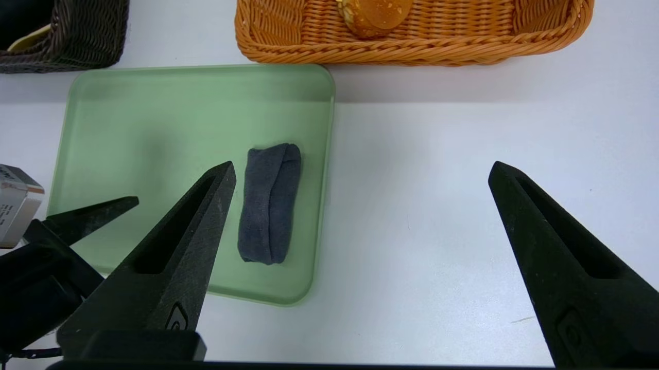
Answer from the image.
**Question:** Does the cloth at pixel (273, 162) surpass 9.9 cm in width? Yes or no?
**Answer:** no

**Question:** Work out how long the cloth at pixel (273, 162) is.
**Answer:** 11.8 cm

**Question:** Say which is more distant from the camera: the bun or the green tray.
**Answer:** the green tray

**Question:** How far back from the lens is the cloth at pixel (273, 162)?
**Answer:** 33.3 cm

